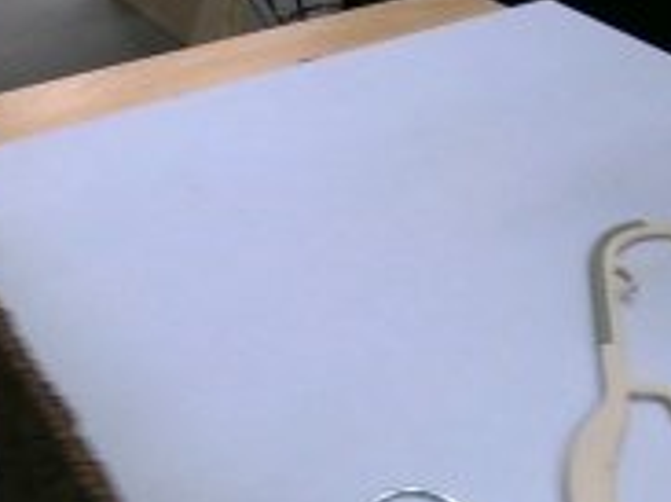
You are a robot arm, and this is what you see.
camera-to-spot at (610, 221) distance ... 47.8 centimeters.
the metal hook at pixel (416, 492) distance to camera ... 30.8 centimeters.
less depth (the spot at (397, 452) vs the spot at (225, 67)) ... The spot at (397, 452).
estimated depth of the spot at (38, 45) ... 188.2 centimeters.
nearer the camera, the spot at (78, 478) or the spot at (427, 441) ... The spot at (78, 478).
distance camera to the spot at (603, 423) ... 34.7 centimeters.
